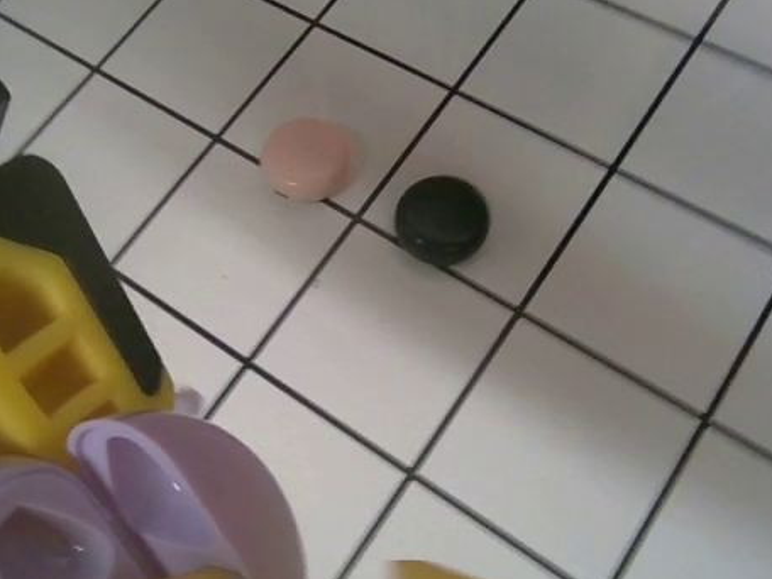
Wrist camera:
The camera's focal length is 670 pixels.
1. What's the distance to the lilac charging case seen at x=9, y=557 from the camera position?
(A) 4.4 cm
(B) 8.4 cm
(B)
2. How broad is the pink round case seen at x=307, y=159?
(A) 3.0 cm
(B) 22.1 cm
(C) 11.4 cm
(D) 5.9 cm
(D)
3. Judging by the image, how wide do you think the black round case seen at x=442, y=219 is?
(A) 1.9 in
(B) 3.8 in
(A)
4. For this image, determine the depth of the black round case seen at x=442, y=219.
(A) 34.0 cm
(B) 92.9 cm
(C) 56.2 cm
(A)
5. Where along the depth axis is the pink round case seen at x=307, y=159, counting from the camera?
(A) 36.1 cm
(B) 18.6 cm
(A)
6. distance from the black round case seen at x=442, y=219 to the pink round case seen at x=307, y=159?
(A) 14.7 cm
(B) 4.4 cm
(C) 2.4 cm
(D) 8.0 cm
(D)
